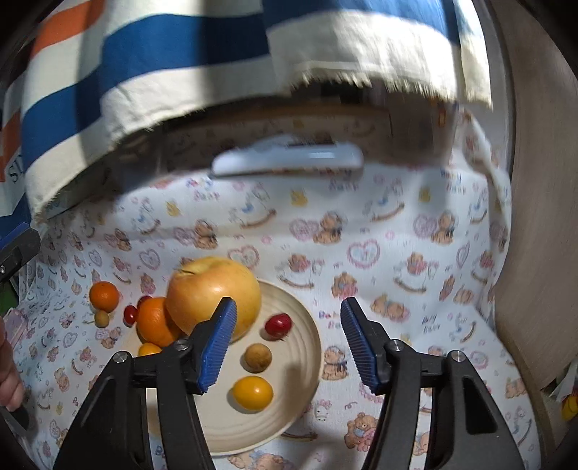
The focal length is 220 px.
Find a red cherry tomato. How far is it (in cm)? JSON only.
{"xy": [277, 324], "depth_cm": 18.9}
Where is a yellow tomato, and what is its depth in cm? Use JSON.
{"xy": [252, 392], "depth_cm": 12.8}
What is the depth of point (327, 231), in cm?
21.9
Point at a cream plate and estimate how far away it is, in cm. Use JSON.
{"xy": [307, 362], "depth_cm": 16.7}
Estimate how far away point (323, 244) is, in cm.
22.6
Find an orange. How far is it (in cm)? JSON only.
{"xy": [155, 322], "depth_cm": 16.9}
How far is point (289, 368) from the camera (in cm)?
16.6
